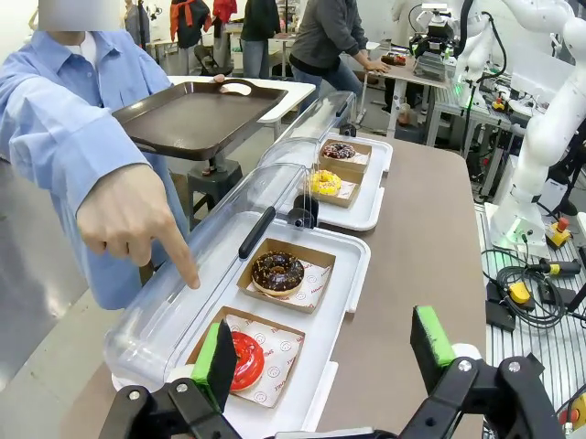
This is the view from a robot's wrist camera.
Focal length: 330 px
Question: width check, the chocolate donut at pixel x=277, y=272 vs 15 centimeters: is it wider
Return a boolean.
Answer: false

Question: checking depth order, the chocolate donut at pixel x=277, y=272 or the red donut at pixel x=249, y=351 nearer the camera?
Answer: the red donut

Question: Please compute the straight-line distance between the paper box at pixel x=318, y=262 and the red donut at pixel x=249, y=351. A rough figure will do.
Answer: 23 centimeters

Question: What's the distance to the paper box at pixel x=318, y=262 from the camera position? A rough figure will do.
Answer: 62 centimeters

